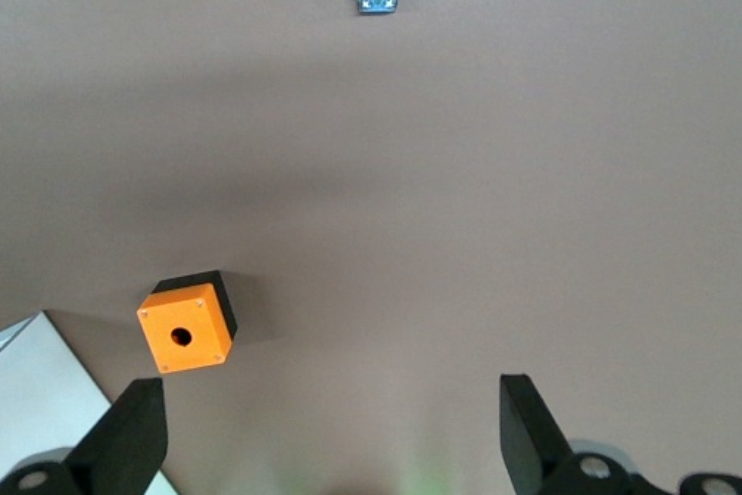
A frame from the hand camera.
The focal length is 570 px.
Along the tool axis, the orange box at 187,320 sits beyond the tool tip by 16 in.
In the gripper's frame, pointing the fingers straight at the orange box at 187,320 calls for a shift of 7 in to the left and 5 in down.
